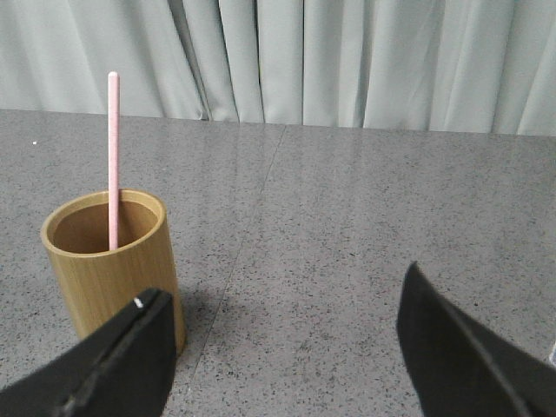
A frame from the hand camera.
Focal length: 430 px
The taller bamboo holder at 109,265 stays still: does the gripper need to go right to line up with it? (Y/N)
N
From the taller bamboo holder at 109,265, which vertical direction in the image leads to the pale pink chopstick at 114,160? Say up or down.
up
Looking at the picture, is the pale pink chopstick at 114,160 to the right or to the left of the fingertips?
left
